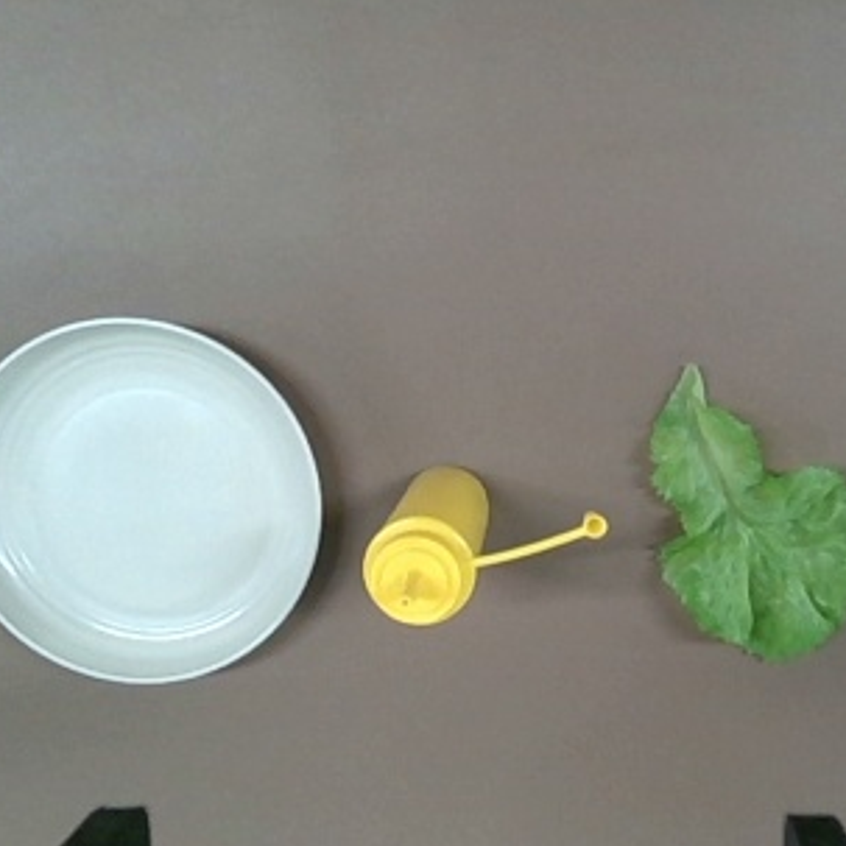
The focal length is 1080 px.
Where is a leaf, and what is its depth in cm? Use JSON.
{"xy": [774, 557], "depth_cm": 58.8}
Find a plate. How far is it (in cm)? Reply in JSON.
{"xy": [129, 470], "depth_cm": 58.7}
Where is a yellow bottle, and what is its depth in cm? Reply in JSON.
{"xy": [420, 568], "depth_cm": 44.8}
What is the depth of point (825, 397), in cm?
59.2
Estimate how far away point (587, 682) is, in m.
0.616
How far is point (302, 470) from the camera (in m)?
0.574
